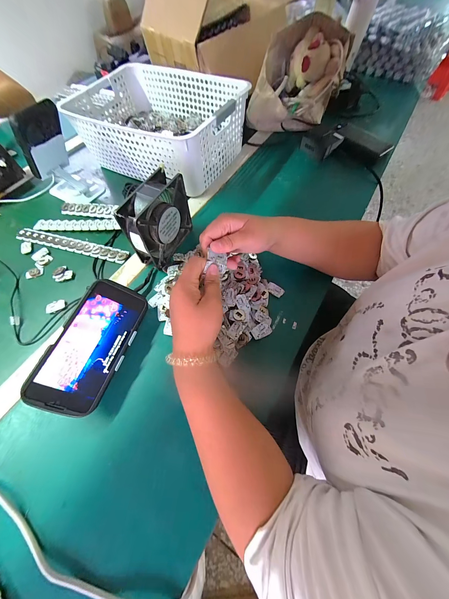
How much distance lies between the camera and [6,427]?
0.28m

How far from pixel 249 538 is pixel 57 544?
0.22 m

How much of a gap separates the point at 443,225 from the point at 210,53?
0.72 metres

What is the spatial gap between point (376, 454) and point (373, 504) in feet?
0.11

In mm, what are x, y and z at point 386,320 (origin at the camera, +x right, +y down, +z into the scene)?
(189, 25, 251)

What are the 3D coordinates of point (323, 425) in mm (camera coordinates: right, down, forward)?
(111, 141, 241)

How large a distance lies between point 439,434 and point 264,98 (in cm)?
66.9

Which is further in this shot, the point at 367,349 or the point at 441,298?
the point at 367,349

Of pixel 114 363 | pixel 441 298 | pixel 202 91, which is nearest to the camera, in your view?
pixel 441 298

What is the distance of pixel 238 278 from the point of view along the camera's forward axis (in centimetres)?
35.2

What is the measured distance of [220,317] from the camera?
0.789 ft

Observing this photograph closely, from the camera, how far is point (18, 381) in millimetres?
309

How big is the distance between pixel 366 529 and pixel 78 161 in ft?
2.78

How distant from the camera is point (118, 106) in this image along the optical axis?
55.7cm

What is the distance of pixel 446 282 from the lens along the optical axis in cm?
21.1

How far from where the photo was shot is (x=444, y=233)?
0.22 m

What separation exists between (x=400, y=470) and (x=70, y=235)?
594 millimetres

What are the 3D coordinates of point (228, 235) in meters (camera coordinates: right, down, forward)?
(0.005, -0.083, 0.281)

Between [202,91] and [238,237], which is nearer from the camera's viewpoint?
[238,237]

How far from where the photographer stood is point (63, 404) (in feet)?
0.86

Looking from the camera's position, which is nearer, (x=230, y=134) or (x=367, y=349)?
(x=367, y=349)

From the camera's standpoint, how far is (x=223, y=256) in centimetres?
28.2

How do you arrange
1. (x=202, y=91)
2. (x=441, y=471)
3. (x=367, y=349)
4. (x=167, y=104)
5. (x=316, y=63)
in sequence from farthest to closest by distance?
(x=167, y=104)
(x=202, y=91)
(x=316, y=63)
(x=367, y=349)
(x=441, y=471)
